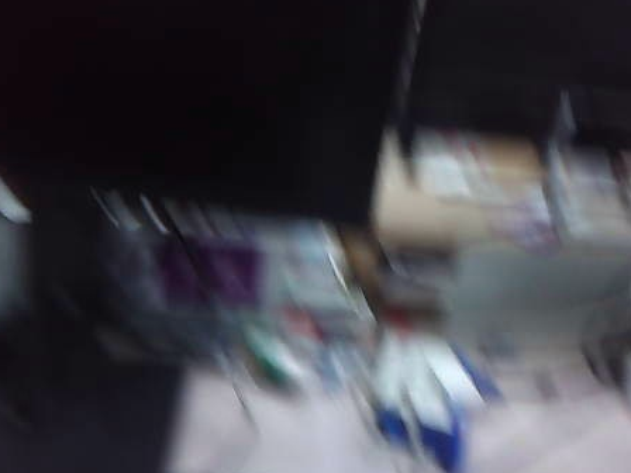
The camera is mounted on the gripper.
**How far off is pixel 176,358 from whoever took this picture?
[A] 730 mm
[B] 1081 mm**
A

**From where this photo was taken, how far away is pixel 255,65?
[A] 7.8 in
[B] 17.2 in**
B

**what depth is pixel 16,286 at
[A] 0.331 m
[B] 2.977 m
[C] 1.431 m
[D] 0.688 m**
D

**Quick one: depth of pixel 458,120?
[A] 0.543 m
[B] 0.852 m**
B

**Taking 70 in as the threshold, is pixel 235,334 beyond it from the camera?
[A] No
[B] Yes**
A

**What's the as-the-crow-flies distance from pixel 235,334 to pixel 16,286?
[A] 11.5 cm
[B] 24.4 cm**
B

